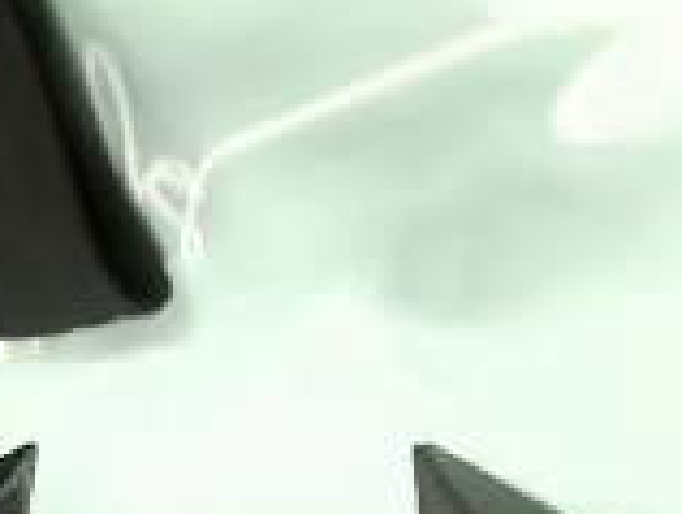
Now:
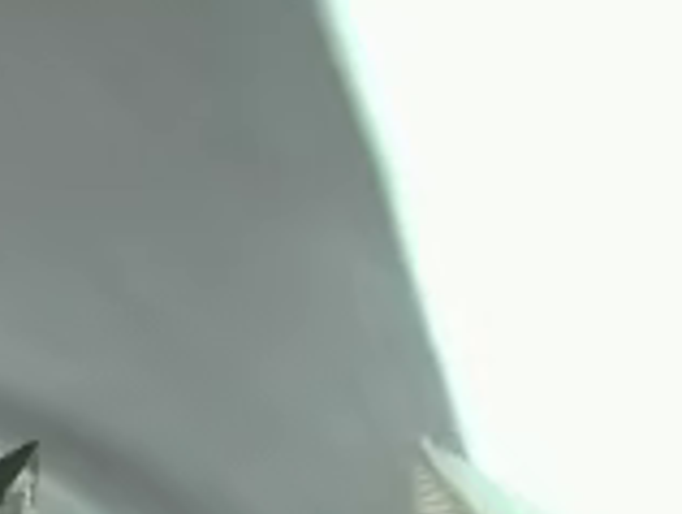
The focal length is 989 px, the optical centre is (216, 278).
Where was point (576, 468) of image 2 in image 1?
[570, 281]
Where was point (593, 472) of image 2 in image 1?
[593, 281]
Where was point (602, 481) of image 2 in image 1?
[605, 291]
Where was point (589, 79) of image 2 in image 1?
out of view
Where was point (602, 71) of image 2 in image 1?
out of view
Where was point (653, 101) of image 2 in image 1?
out of view
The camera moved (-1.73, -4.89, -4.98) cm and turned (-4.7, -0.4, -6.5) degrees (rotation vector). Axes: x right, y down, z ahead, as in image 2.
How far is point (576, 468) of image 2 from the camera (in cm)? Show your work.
Same point in image 1: (570, 281)
Lens distortion: small
Corrected for the turn = (570, 281) rotated by (4.7, 0.4, 6.5) degrees = (580, 240)
Disparity in y = 240 − 468 = -228 px
Pixels from centre = 240 − 278 = -38 px
Depth = (focal length × move down − pixels from centre × move ahead) ÷ disparity = (989 × (-4.89) − (-38) × (-4.98)) ÷ (-228) = (-4836.21 − 189.24) ÷ (-228) = -5025.45 ÷ (-228) = 22.0 cm
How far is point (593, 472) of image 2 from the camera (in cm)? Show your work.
Same point in image 1: (593, 281)
Lens distortion: small
Corrected for the turn = (593, 281) rotated by (4.7, 0.4, 6.5) degrees = (603, 243)
Disparity in y = 243 − 472 = -229 px
Pixels from centre = 243 − 278 = -35 px
Depth = (focal length × move down − pixels from centre × move ahead) ÷ disparity = (989 × (-4.89) − (-35) × (-4.98)) ÷ (-229) = (-4836.21 − 174.3) ÷ (-229) = -5010.51 ÷ (-229) = 21.9 cm
